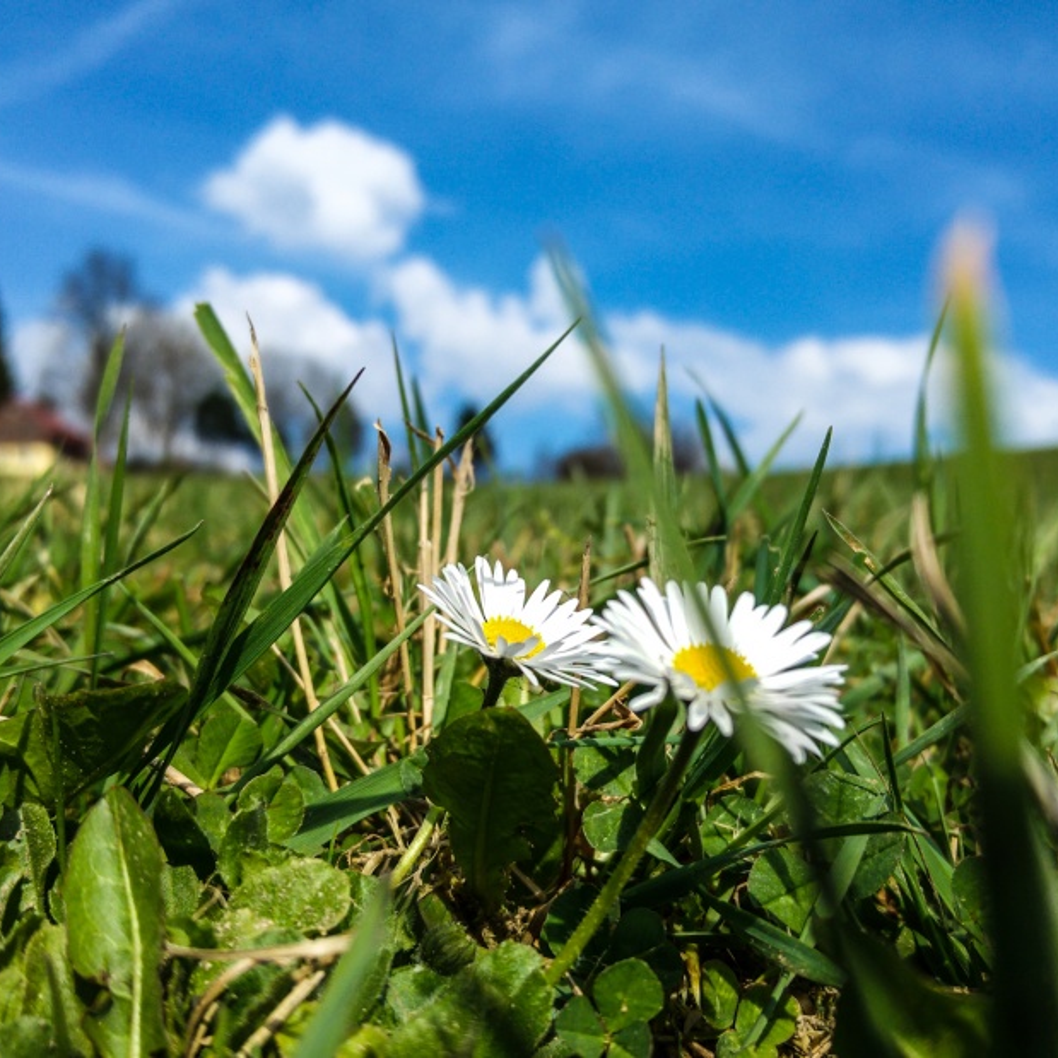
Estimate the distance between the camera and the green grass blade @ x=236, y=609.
Depth: 0.130 m.
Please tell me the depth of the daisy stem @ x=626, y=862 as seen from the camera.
Maybe 0.120 m.
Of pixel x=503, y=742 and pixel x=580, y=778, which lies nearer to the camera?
The nearer one is pixel x=503, y=742.
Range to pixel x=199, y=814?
0.138 m from the camera.
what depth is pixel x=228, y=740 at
0.155 m.
